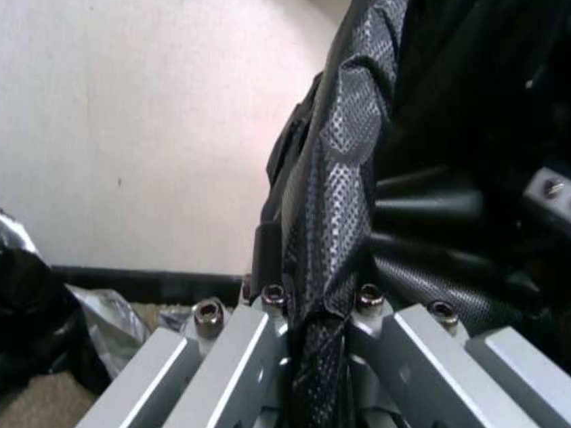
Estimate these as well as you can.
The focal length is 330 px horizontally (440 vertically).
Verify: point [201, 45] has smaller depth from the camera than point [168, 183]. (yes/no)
Yes

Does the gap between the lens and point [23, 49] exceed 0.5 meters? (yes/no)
No

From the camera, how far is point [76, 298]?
0.337 meters

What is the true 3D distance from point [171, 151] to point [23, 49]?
0.167 meters

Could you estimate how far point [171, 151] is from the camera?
0.414 meters

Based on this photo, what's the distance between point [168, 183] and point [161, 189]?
0.013 meters

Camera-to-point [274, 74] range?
0.397 meters

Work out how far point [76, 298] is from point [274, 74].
0.288 meters

